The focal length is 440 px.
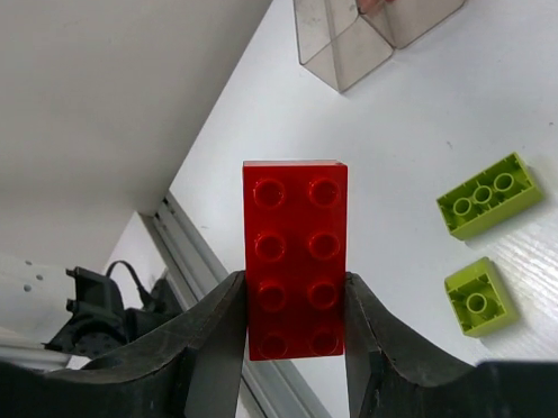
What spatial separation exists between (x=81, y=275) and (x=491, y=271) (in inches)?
15.67

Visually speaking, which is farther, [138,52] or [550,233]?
[138,52]

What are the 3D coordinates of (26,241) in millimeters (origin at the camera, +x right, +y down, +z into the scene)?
(-398, 51, 722)

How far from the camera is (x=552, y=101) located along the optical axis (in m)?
0.30

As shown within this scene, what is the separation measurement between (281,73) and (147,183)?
318 mm

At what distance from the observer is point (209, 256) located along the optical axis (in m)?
0.57

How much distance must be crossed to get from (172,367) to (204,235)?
53.5cm

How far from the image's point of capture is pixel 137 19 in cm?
66.4

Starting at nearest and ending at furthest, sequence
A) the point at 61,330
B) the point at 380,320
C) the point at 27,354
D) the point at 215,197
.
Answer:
the point at 380,320 < the point at 61,330 < the point at 215,197 < the point at 27,354

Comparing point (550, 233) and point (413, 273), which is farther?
point (413, 273)

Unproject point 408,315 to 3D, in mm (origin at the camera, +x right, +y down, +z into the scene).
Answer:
(100, 81, 329)

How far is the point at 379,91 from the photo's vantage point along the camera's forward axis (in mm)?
437

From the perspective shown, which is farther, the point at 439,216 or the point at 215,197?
the point at 215,197

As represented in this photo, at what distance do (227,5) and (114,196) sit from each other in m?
0.36

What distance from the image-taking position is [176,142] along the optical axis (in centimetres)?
76.0

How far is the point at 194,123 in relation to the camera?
76.0cm

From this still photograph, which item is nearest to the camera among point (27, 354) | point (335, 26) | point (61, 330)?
point (61, 330)

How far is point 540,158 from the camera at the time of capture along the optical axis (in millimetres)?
293

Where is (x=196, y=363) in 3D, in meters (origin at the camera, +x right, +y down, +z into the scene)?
(-0.015, 0.028, 0.081)

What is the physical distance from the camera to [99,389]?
0.05m

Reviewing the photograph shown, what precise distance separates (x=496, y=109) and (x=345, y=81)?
0.17 m

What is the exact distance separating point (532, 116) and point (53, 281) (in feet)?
1.47

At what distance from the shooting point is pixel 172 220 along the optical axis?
0.69 metres
